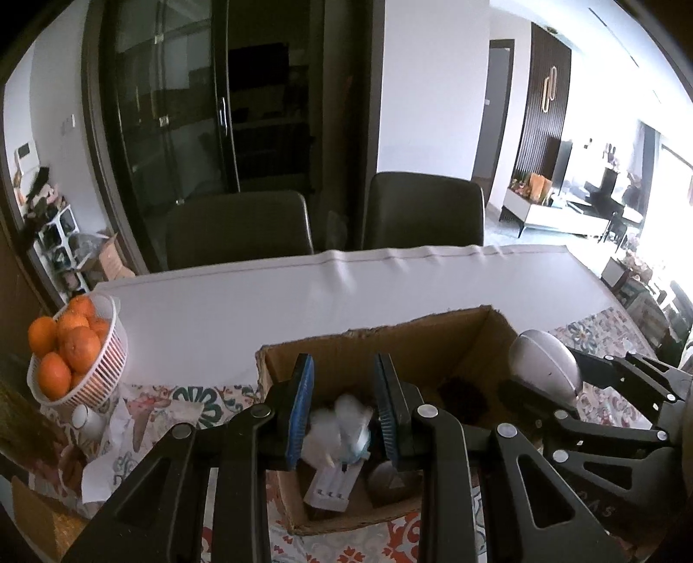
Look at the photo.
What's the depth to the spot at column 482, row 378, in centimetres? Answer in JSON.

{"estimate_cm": 27.1}

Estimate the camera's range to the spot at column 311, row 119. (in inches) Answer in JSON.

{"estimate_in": 48.2}

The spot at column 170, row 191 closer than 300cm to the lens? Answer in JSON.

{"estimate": true}

